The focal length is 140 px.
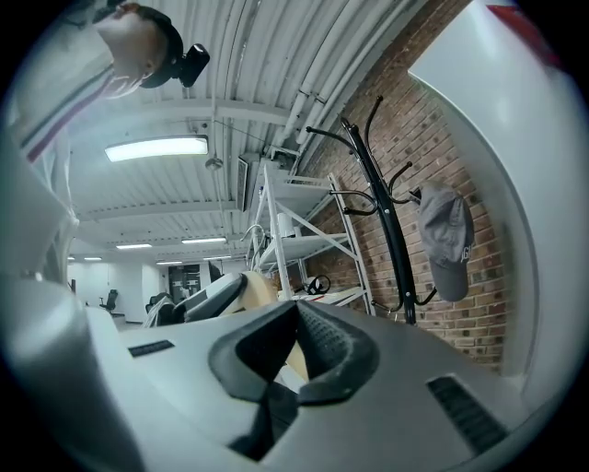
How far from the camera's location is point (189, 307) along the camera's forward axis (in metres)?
0.129

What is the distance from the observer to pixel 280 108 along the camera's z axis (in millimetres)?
1212

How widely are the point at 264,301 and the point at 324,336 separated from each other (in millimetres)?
87

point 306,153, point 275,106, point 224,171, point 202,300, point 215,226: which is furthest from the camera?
point 215,226

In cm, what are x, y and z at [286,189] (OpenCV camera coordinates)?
(-8.0, -35.5, 106.5)

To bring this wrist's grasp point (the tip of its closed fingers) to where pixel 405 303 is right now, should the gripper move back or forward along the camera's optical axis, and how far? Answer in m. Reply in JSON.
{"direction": "forward", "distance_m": 0.217}

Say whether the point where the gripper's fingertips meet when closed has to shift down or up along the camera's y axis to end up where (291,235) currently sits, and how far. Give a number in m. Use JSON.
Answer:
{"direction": "up", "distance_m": 0.047}

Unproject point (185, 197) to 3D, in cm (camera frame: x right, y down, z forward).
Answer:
(-212.0, -70.0, 219.4)

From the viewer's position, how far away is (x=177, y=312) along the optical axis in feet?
0.414

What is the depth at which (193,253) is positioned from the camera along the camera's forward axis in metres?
3.309

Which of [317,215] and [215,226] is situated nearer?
[317,215]

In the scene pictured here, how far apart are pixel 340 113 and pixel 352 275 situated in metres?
1.529

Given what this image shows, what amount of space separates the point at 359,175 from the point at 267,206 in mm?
843

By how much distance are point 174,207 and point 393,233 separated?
332.9cm

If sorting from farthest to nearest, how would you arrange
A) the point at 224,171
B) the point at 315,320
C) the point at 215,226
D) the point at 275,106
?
the point at 215,226, the point at 224,171, the point at 275,106, the point at 315,320

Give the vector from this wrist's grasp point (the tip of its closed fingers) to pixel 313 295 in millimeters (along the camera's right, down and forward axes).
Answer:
(133, 412, 901)

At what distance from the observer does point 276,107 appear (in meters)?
1.198

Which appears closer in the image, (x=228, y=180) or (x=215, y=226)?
(x=228, y=180)

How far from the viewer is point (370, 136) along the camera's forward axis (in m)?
0.845

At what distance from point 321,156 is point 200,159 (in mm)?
1624

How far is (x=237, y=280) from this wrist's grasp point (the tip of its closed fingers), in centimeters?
7.9

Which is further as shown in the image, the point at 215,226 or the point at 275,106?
the point at 215,226

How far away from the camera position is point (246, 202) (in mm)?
2436

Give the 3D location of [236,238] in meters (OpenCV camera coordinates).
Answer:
(-1.694, 0.105, 3.697)

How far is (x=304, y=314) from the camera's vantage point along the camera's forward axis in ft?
0.309

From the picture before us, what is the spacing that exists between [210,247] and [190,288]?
1.279 meters

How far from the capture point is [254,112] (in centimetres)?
107.3
